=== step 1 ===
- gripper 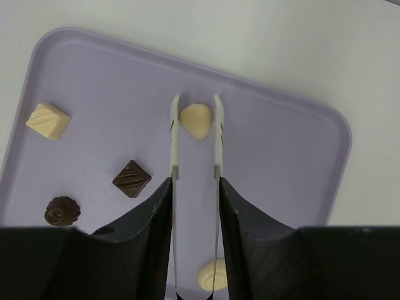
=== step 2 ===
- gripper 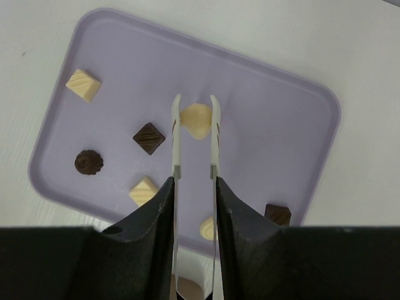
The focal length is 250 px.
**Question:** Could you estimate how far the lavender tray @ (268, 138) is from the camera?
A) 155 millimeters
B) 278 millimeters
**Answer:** B)

